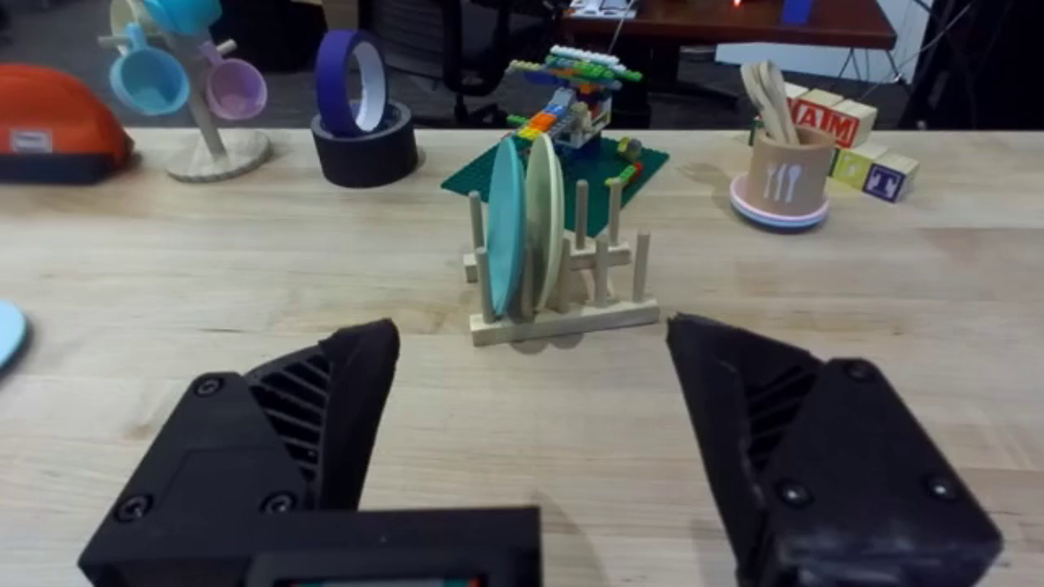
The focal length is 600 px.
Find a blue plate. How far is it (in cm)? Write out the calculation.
Pixel: (506, 225)
Opposite edges: (502, 314), (510, 138)
Span in the image = sqrt((510 - 502)^2 + (314 - 138)^2) = 176 px
Actual span: about 10.6 cm
Depth = focal length * actual span / span in the image = 600 * 10.6 / 176 = 36.1 cm
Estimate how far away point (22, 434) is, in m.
0.349
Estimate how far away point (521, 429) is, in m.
0.343
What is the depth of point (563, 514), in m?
0.302
